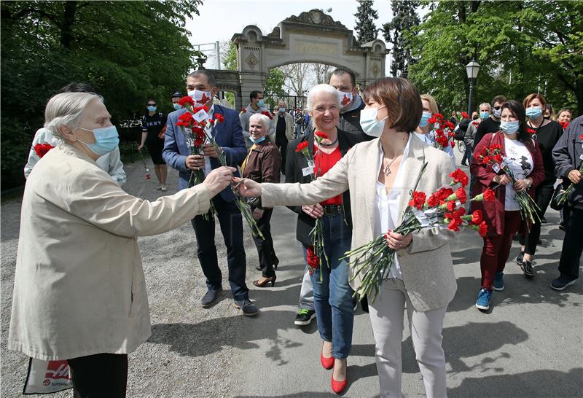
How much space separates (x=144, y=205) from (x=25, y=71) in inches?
420

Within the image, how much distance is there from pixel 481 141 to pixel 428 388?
300 centimetres

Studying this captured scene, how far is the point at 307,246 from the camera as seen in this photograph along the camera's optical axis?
293cm

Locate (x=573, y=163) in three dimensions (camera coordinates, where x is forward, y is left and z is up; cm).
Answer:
(411, -324, 41)

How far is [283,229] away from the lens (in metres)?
6.70

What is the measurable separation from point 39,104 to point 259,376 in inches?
396

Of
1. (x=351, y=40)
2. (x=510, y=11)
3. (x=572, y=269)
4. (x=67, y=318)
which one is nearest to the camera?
(x=67, y=318)

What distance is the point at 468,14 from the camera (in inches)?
840

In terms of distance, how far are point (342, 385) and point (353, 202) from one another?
1425 millimetres

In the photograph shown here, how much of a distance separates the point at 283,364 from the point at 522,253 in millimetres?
4074

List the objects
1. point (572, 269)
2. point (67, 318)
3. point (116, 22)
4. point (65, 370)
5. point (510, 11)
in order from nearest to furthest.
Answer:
point (67, 318)
point (65, 370)
point (572, 269)
point (116, 22)
point (510, 11)

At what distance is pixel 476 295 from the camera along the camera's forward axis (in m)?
4.16

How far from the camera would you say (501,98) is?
6.11m

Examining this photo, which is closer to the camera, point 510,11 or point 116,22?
point 116,22

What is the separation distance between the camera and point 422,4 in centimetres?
2423

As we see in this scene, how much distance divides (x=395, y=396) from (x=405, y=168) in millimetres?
1440

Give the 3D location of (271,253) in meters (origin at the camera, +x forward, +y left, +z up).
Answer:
(4.67, 0.26, -0.71)

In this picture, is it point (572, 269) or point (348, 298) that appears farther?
point (572, 269)

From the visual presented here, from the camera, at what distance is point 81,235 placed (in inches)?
70.1

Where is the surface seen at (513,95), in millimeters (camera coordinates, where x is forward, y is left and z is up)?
(21469, -13300, 6180)

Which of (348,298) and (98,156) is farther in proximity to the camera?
(348,298)

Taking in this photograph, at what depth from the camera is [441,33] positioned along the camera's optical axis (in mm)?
23047

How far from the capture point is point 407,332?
3465mm
